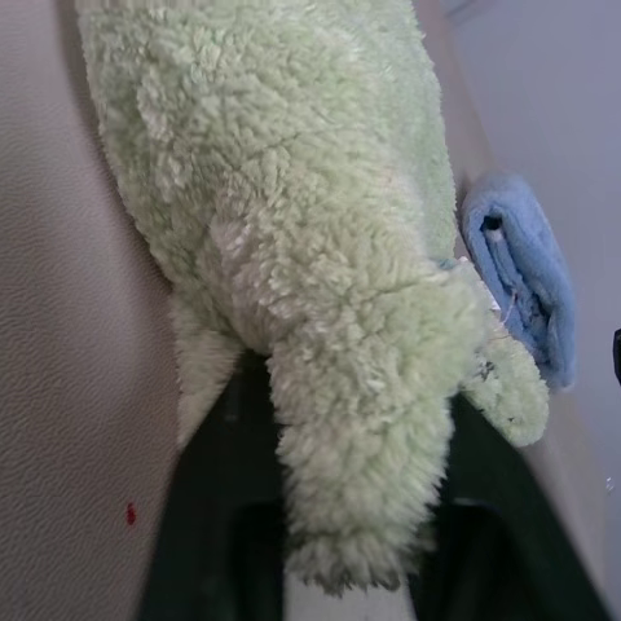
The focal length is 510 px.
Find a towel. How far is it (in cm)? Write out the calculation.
Position in the image: (505, 227)
Endpoints: (481, 179), (574, 375)
Size in the image = sqrt((574 - 481)^2 + (375 - 179)^2) = 217 px
Real size ≈ 17.4 cm
Depth = focal length * real size / size in the image = 510 * 17.4 / 217 = 40.9 cm
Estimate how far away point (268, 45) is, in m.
0.08
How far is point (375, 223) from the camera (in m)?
0.07
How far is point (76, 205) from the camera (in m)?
0.10
